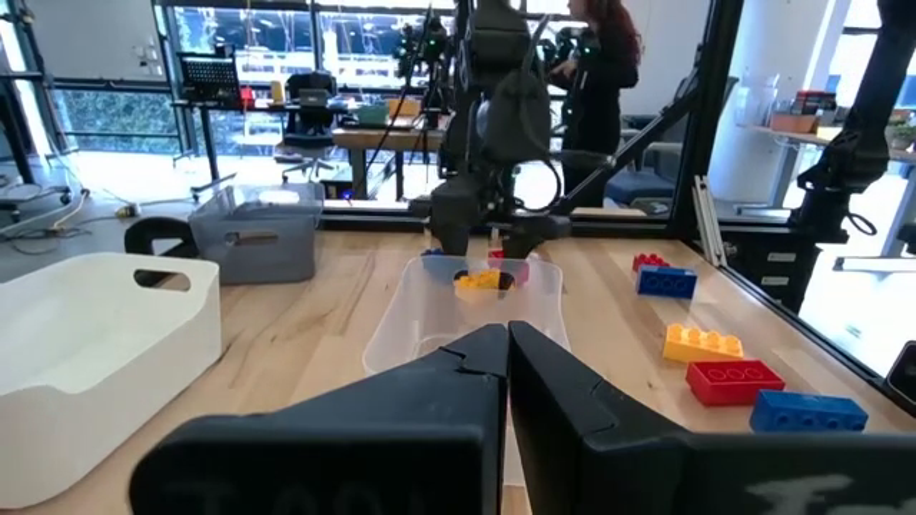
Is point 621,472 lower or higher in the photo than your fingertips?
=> Lower.
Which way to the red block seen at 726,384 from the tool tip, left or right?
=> right
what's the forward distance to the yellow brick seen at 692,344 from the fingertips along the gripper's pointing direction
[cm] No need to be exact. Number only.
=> 28
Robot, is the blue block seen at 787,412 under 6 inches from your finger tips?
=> No.
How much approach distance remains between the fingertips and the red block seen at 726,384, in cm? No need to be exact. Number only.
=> 22
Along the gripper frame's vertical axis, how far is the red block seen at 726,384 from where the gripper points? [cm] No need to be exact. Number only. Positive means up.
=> -17
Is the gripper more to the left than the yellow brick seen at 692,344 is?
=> Yes.
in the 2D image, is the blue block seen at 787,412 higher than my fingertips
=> No.
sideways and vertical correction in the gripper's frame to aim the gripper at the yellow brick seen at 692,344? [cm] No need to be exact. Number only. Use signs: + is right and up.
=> 20, -16
